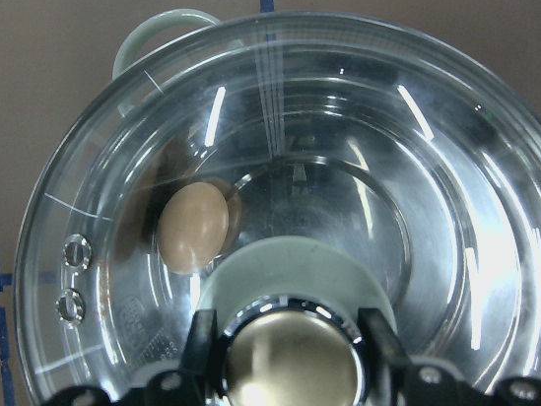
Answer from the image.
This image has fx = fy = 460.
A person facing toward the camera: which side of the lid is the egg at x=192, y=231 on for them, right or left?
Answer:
Right.
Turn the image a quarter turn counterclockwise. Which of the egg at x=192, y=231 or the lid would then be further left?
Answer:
The lid.
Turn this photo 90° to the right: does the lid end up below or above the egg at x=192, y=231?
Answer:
Below.
